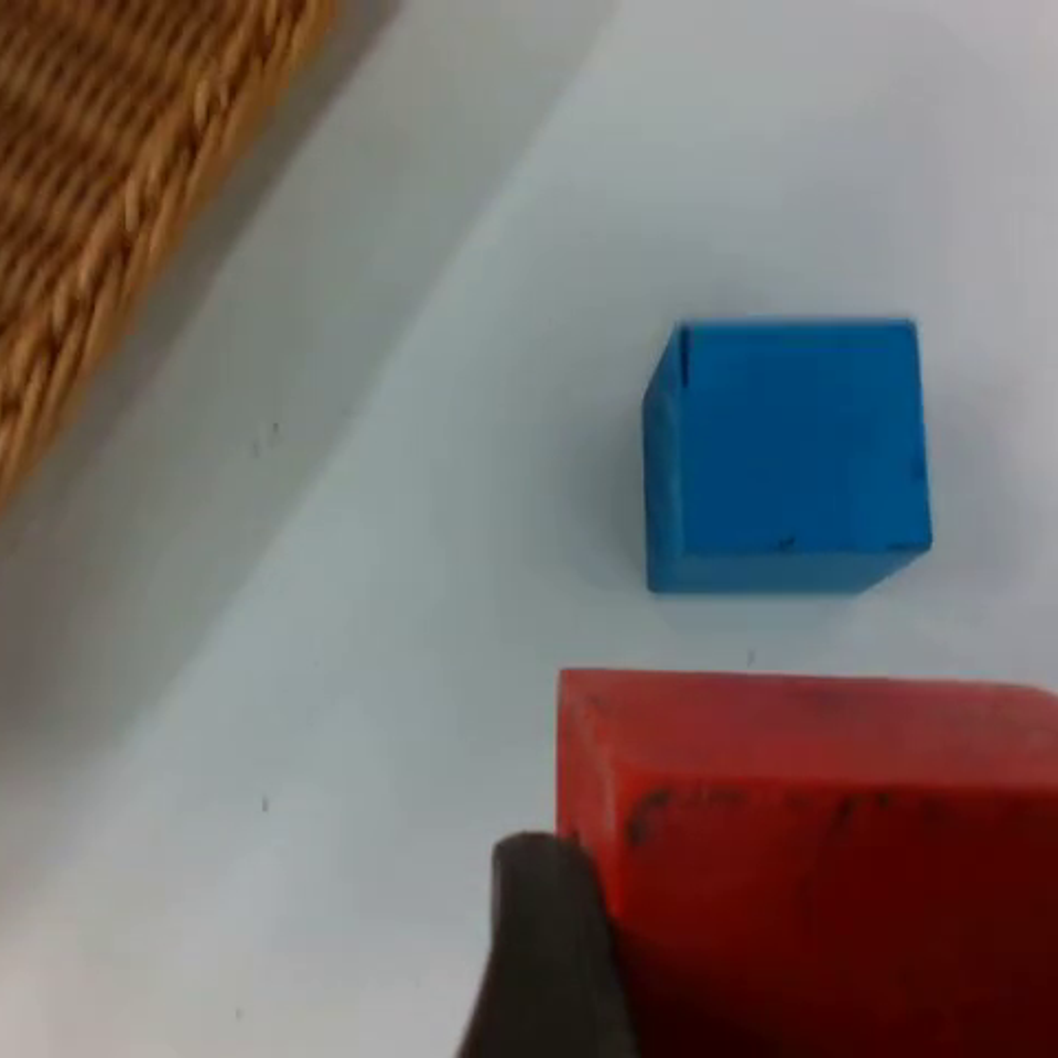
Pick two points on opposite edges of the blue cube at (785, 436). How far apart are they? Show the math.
Real size ≈ 6.3 cm
Edges: (784, 319), (787, 592)
Apparent size = √((787 − 784)² + (592 − 319)²) = 273 px
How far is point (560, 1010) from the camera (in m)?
0.088
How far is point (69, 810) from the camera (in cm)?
32.2
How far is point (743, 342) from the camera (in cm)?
28.3
